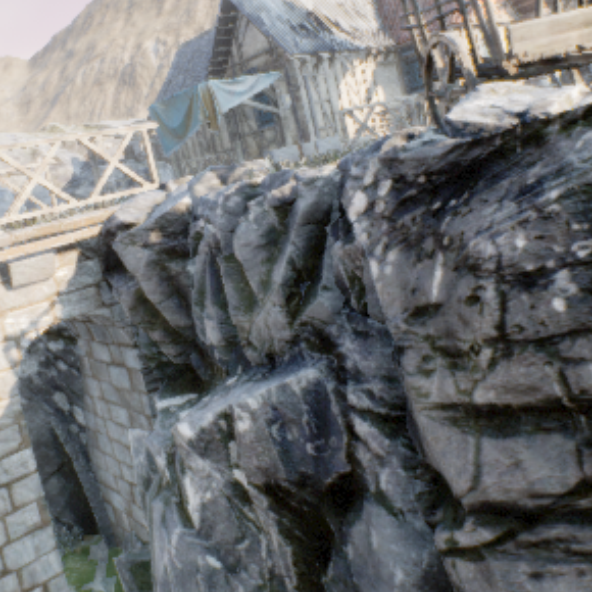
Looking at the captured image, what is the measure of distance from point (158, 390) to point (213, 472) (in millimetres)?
3087

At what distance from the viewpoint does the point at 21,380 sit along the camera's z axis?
40.2 feet

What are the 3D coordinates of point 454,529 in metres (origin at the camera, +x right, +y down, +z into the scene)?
(1.10, 1.66, 5.21)

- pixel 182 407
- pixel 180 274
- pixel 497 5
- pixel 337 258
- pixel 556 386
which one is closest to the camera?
pixel 556 386

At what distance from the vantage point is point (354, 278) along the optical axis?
19.5 feet

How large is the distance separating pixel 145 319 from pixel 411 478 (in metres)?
4.44

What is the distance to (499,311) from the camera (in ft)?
15.1

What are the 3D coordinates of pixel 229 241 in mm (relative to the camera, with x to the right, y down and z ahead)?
(-795, -654, 7397)

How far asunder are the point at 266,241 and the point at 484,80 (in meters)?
2.67

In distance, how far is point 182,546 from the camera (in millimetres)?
7304

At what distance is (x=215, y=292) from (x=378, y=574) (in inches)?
133

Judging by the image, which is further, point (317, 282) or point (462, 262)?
point (317, 282)

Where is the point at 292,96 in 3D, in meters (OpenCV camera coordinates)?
(-0.19, -6.78, 21.49)

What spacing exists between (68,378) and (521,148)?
996 centimetres

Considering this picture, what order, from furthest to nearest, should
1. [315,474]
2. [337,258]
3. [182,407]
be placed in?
[182,407] → [315,474] → [337,258]

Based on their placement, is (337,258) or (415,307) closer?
(415,307)

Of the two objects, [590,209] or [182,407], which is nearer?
[590,209]

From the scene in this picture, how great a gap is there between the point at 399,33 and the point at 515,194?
2133 centimetres

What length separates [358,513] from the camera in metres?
6.00

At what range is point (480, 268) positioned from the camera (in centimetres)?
462

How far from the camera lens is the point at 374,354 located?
589cm

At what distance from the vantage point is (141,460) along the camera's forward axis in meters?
10.7

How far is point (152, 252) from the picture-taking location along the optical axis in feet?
27.3
